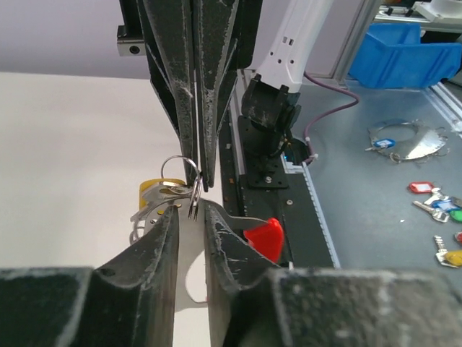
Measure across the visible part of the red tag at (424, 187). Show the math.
True span ~ 4.9 cm
Edges: (408, 187), (434, 187)
Span in the image = 434 - 408 = 26 px
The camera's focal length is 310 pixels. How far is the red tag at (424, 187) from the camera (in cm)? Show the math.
Distance from the camera = focal length * true span / span in the image = 310 * 4.9 / 26 = 58.4 cm
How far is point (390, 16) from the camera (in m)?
1.11
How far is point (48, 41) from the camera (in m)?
0.75
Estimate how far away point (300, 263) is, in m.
0.44
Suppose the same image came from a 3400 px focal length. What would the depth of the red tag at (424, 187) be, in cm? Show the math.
Distance from the camera = focal length * true span / span in the image = 3400 * 4.9 / 26 = 640.8 cm
